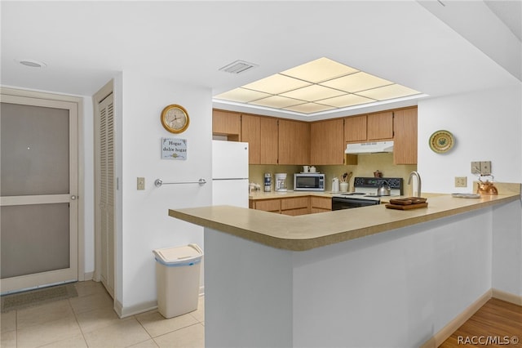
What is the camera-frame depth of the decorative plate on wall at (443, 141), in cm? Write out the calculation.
Opposite edges: (428, 141), (455, 141)
Physical size parallel to the image plane ≈ 28.7 cm
Apparent size = 455 - 428 = 27 px
Focal length ≈ 320 px
Distance = focal length × physical size / apparent size = 320 × 28.7 / 27 = 340.1 cm
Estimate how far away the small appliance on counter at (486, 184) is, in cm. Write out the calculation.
Opposite edges: (476, 191), (498, 190)
Physical size parallel to the image plane ≈ 20.1 cm
Apparent size = √((498 - 476)² + (191 - 190)²) = 22 px
Distance = focal length × physical size / apparent size = 320 × 20.1 / 22 = 292.4 cm
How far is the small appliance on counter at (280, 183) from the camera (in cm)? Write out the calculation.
Opposite edges: (280, 173), (280, 191)
Physical size parallel to the image plane ≈ 31.5 cm
Apparent size = 191 - 173 = 18 px
Distance = focal length × physical size / apparent size = 320 × 31.5 / 18 = 560.0 cm
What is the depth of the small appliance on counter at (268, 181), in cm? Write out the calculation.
Opposite edges: (267, 172), (267, 192)
Physical size parallel to the image plane ≈ 32.1 cm
Apparent size = 192 - 172 = 20 px
Distance = focal length × physical size / apparent size = 320 × 32.1 / 20 = 513.6 cm
